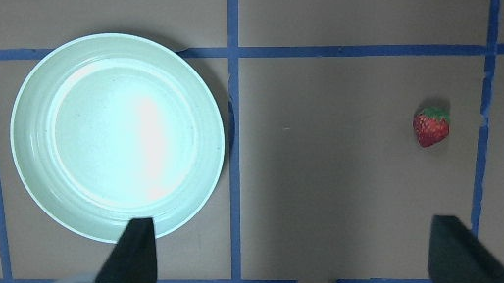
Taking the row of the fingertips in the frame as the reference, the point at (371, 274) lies below it.
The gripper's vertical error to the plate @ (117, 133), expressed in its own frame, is 32 millimeters down.
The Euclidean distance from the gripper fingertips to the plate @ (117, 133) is 314 millimeters.
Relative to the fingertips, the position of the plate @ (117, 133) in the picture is higher.
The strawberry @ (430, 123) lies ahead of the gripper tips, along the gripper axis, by 252 millimeters.
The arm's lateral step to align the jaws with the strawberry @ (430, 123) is 135 millimeters right.
